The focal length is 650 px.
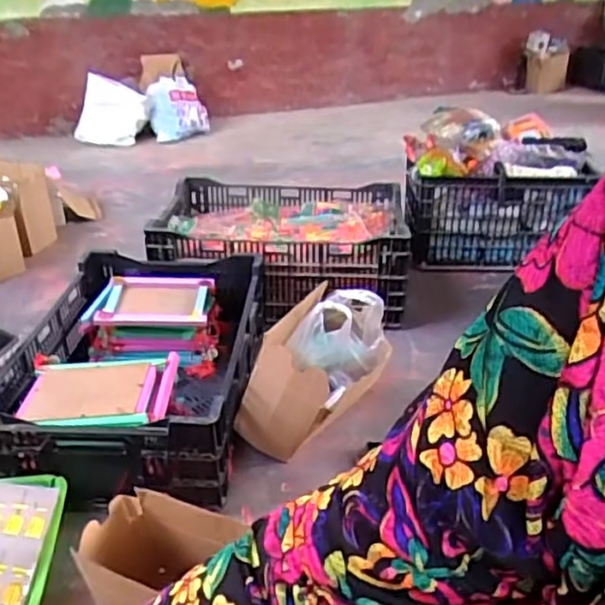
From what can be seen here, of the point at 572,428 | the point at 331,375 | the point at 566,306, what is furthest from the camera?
the point at 331,375

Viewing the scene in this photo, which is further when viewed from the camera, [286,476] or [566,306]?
[286,476]

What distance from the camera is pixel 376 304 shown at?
1079 millimetres

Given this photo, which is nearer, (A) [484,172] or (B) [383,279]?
(B) [383,279]

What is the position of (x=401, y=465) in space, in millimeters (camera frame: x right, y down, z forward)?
(43, 71, 281)

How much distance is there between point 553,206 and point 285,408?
110.2 centimetres

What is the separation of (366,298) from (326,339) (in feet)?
0.393

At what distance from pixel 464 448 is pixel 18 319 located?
64.64 inches

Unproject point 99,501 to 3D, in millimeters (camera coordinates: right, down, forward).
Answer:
(-329, 323, 1055)

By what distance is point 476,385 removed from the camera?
0.248 m

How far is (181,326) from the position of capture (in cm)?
136.5

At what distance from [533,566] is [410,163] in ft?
6.004

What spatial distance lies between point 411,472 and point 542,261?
0.103m

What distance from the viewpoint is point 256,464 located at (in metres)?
1.154

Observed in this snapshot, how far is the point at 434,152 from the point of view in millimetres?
1797

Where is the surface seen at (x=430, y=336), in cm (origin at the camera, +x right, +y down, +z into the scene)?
(31.0, 8.2, 157.1)

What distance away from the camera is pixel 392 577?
11.59 inches

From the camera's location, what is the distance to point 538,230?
1.833 m

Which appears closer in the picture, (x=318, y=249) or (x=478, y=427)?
(x=478, y=427)

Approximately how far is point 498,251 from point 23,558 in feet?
4.740

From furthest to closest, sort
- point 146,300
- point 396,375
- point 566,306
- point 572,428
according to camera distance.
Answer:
1. point 146,300
2. point 396,375
3. point 566,306
4. point 572,428

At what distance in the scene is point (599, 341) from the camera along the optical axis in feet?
0.618

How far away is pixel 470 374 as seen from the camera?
0.258 metres
